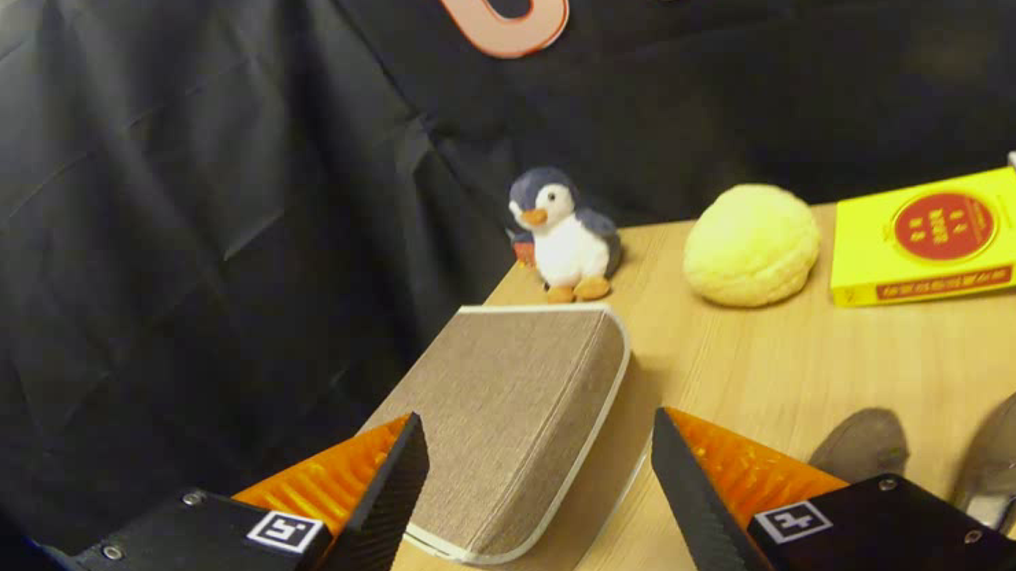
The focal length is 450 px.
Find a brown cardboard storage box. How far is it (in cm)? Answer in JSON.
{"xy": [510, 383], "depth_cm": 34.3}
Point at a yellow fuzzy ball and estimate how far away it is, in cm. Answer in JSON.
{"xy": [754, 235], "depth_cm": 46.0}
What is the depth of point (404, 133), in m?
0.985
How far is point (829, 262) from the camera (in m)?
0.487
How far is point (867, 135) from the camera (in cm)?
53.1
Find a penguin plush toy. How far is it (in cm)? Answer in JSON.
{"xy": [577, 246], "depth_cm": 65.1}
